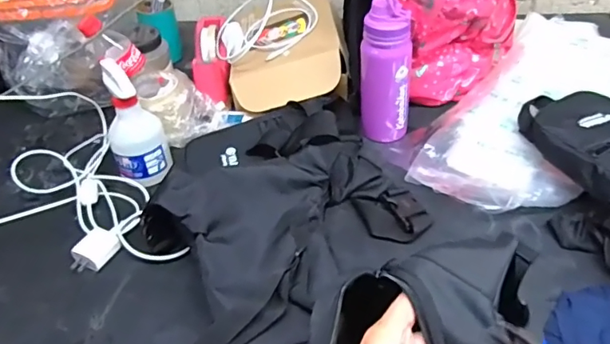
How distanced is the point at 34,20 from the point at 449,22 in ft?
2.19

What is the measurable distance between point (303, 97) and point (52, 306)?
46.5cm

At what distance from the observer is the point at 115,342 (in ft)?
1.96

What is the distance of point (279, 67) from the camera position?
85.4cm

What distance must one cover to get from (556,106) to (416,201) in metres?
0.26

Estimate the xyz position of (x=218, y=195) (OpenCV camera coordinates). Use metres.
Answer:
(-0.106, 0.027, 0.630)

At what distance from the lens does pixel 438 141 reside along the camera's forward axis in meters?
0.79

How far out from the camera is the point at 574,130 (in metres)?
0.68

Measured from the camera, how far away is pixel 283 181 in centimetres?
65.5

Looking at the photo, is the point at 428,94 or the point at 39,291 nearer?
the point at 39,291

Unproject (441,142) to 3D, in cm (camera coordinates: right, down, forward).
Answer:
(22.3, -4.9, 78.9)

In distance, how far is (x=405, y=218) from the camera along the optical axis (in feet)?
2.24

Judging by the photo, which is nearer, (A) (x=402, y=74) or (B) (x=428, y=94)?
(A) (x=402, y=74)

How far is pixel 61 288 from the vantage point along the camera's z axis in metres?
0.65

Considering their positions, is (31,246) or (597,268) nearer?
(597,268)

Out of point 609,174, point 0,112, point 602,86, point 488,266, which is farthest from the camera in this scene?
point 0,112

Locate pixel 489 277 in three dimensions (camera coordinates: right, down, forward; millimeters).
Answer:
(125, 69, 335)

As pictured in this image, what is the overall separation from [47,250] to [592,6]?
1.25m

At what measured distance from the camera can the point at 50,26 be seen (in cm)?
80.3

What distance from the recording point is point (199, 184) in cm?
62.4

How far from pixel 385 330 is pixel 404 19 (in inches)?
19.96

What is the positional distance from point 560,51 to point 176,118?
0.67 meters

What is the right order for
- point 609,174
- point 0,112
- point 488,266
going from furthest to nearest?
point 0,112, point 609,174, point 488,266
